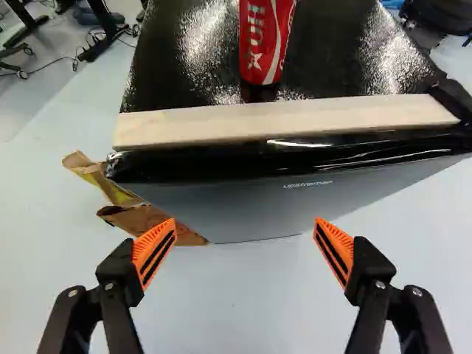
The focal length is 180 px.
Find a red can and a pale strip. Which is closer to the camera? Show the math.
Red can: pixel (264, 18), depth: about 17.0 cm
Pale strip: pixel (363, 113), depth: about 21.9 cm
Comparison: 17.0 < 21.9
Closer: red can
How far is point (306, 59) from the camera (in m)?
0.263
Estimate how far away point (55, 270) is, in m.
0.853
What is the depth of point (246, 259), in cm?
88.8
